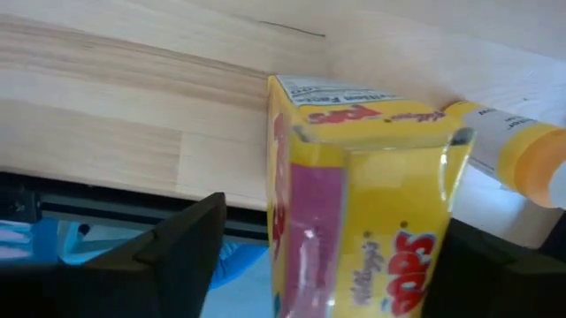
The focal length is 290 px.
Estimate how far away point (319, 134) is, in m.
0.060
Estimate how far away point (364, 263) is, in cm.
6.7
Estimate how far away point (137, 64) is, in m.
0.162
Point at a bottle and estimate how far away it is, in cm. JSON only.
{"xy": [519, 148], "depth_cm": 12.9}
